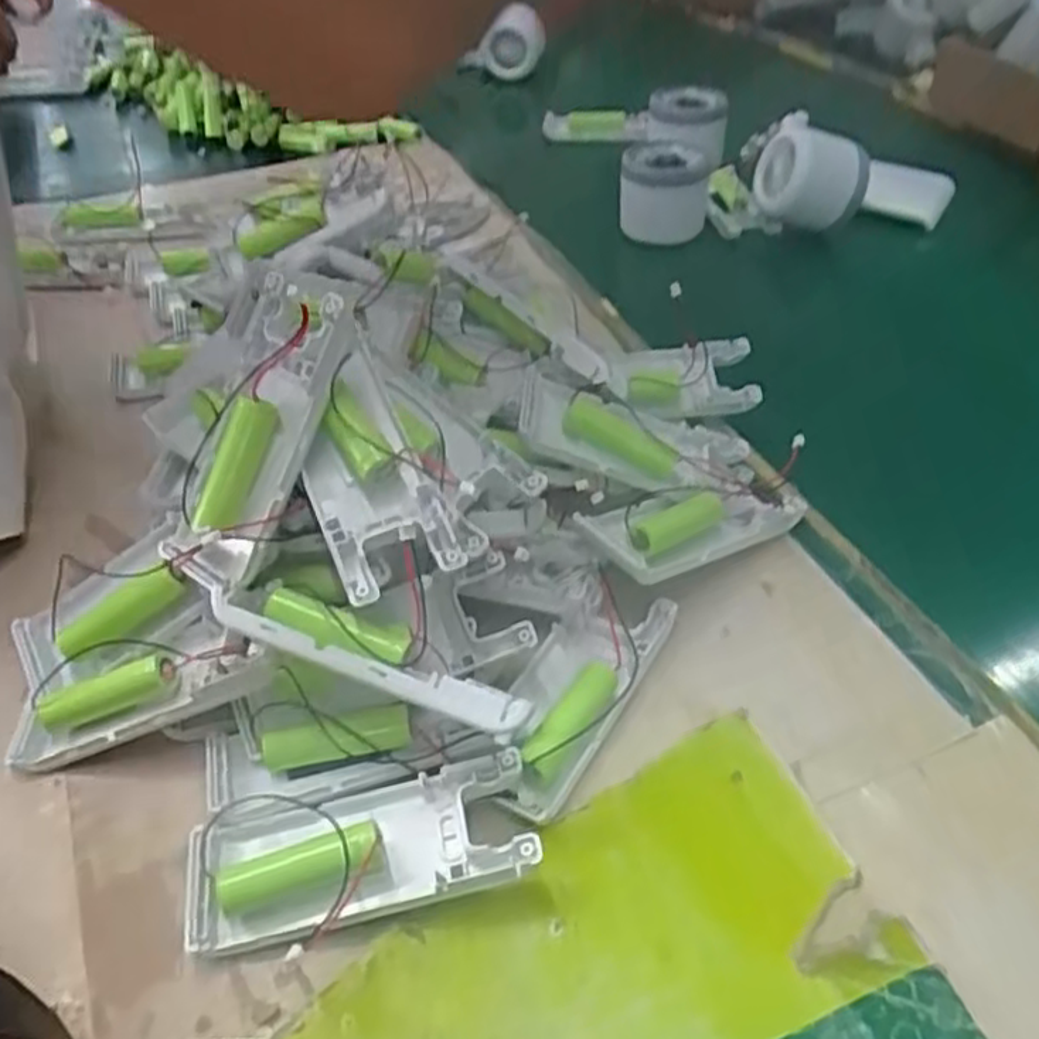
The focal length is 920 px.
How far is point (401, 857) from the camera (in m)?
0.27
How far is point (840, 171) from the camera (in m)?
0.59
